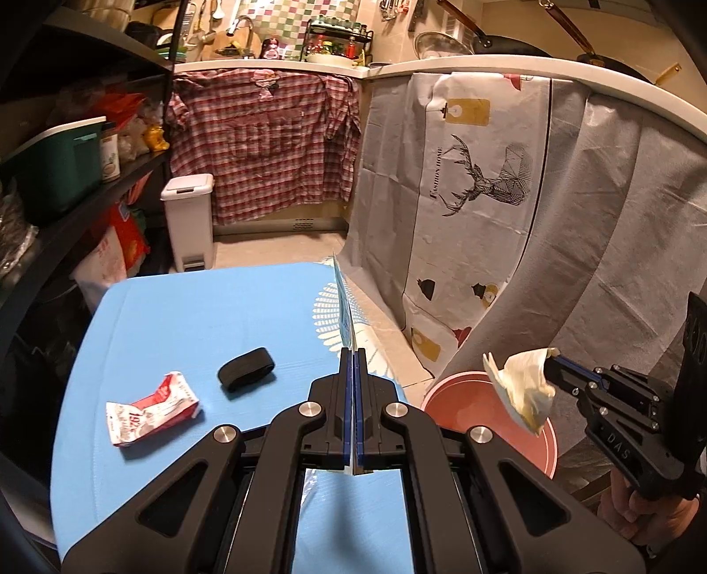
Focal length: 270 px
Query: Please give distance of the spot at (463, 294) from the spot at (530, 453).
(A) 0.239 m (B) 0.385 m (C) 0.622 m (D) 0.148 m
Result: B
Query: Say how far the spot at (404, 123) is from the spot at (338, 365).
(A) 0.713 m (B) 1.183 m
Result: A
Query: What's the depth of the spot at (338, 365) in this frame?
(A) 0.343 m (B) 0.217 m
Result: A
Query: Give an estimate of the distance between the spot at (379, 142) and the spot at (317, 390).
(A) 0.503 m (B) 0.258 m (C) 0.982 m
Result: C
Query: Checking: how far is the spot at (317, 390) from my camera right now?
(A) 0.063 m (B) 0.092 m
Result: B
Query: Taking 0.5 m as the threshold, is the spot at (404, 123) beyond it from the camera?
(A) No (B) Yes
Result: B
